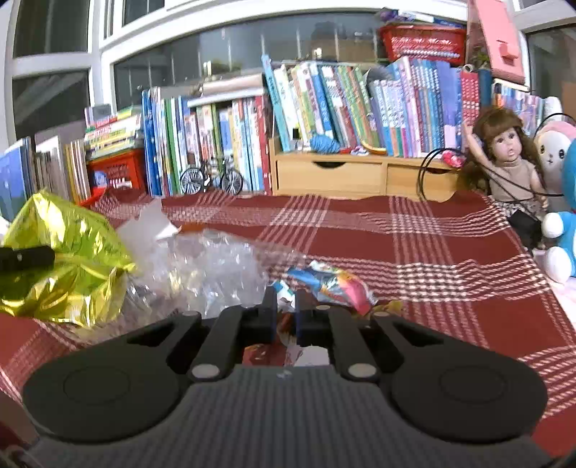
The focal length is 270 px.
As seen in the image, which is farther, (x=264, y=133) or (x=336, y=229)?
(x=264, y=133)

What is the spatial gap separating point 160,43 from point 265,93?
0.561m

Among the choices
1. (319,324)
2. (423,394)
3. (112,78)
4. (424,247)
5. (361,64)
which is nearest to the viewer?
(423,394)

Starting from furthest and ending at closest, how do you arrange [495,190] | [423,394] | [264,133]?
[264,133]
[495,190]
[423,394]

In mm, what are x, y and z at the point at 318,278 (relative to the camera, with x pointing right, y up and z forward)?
(30, -44, 240)

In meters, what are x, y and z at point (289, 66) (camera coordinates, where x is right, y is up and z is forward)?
(0.010, 0.392, 0.558)

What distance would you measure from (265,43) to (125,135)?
52.9 centimetres

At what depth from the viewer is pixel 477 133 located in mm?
395

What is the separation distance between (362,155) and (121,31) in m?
1.004

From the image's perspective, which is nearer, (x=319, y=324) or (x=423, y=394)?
(x=423, y=394)

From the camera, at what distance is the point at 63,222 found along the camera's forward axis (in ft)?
0.629

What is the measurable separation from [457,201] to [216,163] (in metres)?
0.573

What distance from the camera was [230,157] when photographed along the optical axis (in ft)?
2.151

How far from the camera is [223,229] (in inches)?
17.36

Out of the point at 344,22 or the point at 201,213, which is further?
the point at 344,22

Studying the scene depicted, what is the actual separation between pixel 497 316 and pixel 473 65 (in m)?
0.568

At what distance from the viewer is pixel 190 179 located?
0.656 m

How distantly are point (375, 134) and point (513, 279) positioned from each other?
441 mm

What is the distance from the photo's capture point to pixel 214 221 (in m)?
0.476

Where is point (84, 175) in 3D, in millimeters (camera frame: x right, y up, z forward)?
(-611, 164, 635)

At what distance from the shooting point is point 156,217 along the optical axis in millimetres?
370

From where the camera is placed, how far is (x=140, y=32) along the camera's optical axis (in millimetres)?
676

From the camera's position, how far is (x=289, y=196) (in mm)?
572
